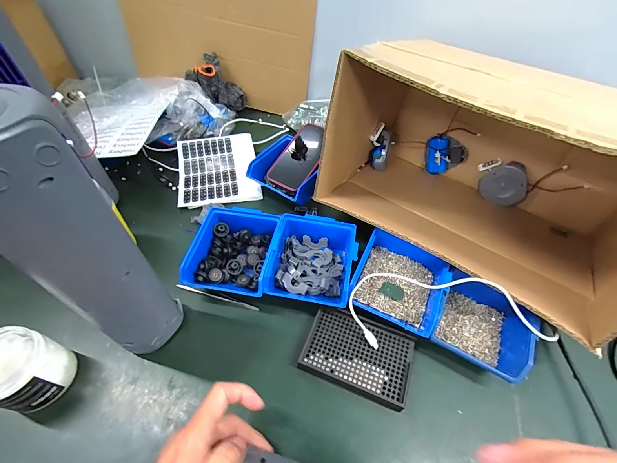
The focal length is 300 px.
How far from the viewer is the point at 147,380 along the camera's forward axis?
379 mm

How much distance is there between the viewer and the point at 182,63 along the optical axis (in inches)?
32.34

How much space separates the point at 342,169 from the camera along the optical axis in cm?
52.1

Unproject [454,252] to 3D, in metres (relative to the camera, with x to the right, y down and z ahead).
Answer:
(0.238, 0.035, 0.485)

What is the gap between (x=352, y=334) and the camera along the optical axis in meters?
0.406

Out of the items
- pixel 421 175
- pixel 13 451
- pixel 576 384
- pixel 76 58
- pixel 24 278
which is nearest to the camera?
pixel 13 451

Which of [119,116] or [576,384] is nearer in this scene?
[576,384]

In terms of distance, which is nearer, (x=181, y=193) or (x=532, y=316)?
(x=532, y=316)

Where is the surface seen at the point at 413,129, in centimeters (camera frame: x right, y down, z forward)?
(21.7, -21.1, 61.5)

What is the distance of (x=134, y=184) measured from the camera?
0.605 meters

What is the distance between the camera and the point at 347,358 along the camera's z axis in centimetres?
38.6

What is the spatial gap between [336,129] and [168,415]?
0.426 meters

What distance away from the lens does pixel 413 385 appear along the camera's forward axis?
0.368m

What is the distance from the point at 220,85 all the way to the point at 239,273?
1.648ft

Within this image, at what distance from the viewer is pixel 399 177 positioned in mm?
634

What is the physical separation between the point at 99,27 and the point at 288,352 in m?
1.246

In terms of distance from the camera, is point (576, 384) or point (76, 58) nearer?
point (576, 384)

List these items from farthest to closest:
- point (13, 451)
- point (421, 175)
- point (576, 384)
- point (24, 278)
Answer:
1. point (421, 175)
2. point (24, 278)
3. point (576, 384)
4. point (13, 451)

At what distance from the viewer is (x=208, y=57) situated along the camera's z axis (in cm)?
70.2

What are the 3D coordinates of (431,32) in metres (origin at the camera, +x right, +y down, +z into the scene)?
(0.342, -0.555, 0.828)

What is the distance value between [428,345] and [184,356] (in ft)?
1.095

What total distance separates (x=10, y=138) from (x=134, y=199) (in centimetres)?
42.4

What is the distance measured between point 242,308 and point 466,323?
0.323 metres
